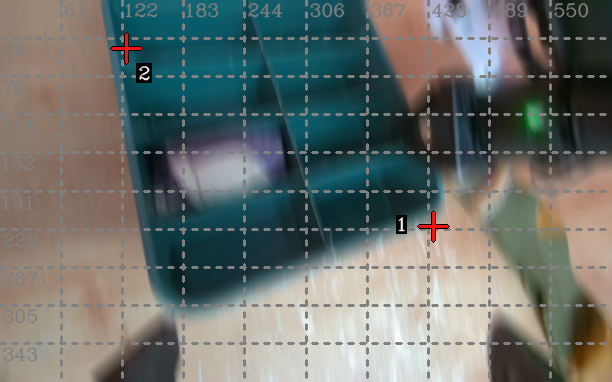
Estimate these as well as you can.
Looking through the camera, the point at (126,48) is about 27.8 centimetres away.
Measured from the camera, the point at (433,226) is 36.4 centimetres away.
